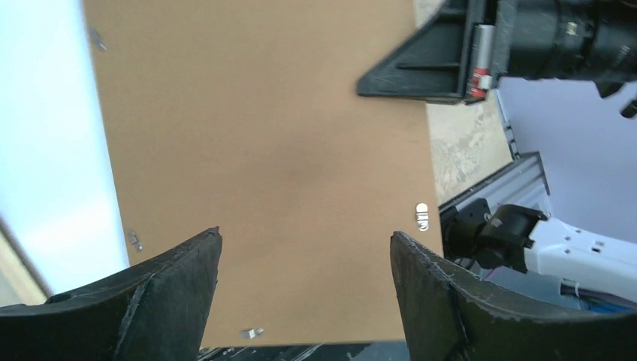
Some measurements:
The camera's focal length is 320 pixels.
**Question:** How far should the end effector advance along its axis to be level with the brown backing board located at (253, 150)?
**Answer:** 12.9 cm

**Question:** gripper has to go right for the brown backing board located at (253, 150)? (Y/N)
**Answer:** N

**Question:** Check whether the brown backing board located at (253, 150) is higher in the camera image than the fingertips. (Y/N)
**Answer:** Y

